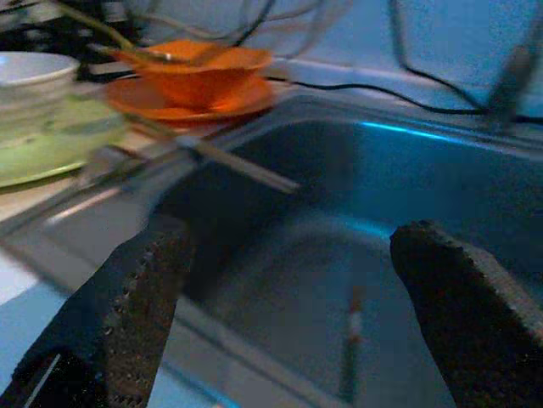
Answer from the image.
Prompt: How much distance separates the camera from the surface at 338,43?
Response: Depth: 49.9 cm.

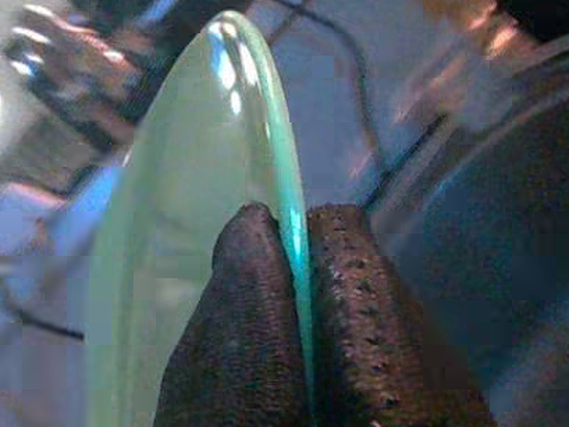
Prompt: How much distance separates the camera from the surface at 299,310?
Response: Depth: 7.4 cm.

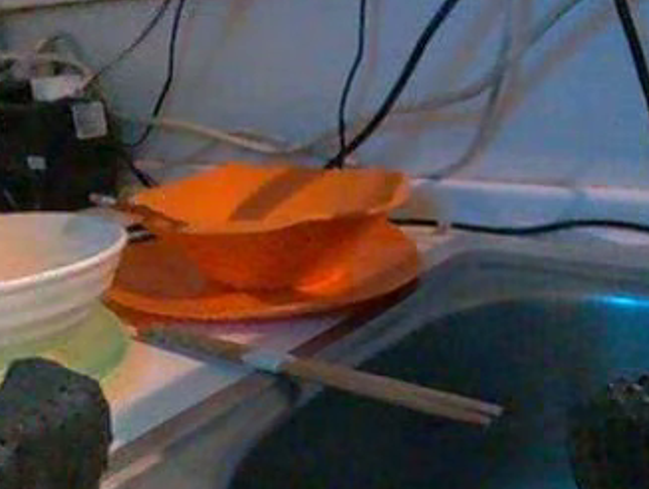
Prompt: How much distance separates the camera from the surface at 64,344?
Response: Depth: 41.0 cm.

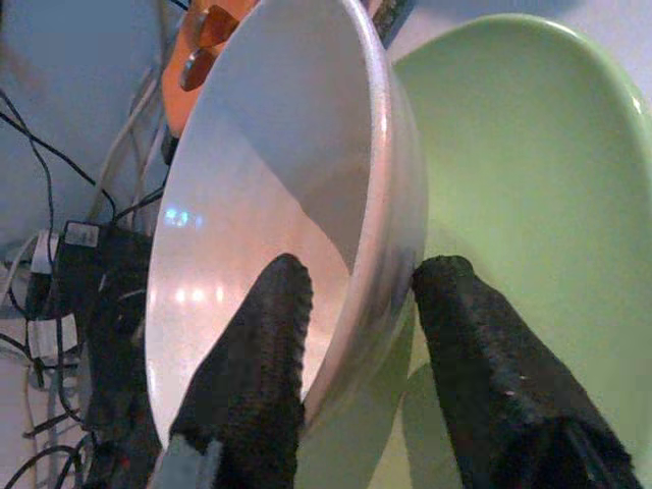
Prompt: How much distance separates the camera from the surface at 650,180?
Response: Depth: 8.6 cm.

